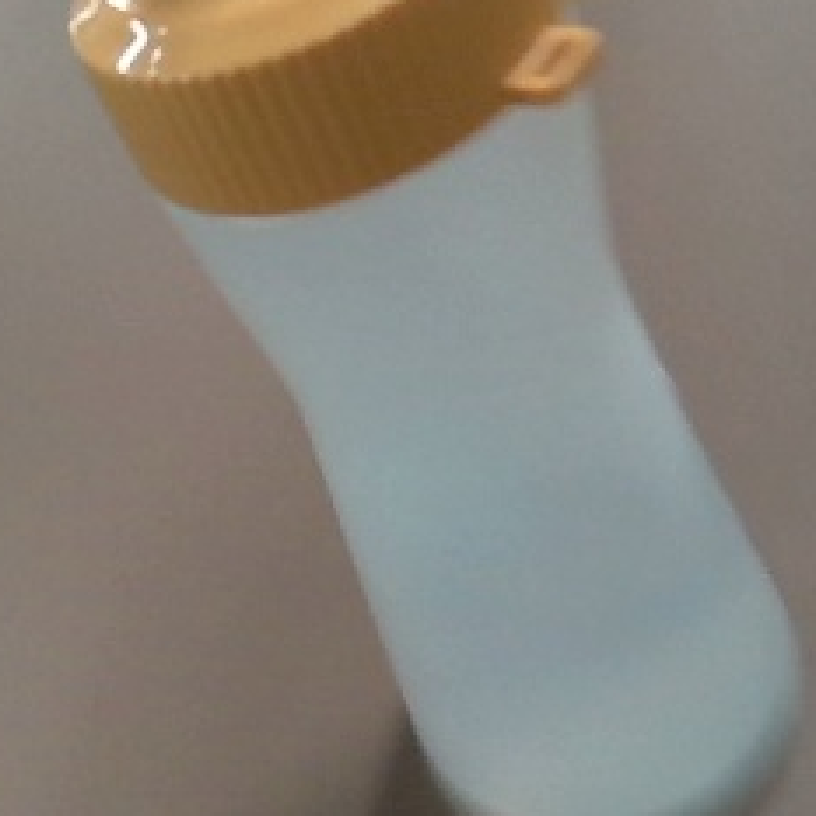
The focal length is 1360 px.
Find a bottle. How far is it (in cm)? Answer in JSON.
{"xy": [334, 57], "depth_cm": 12.8}
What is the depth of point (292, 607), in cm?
29.1
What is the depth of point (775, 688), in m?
0.23
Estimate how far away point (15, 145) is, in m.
0.48
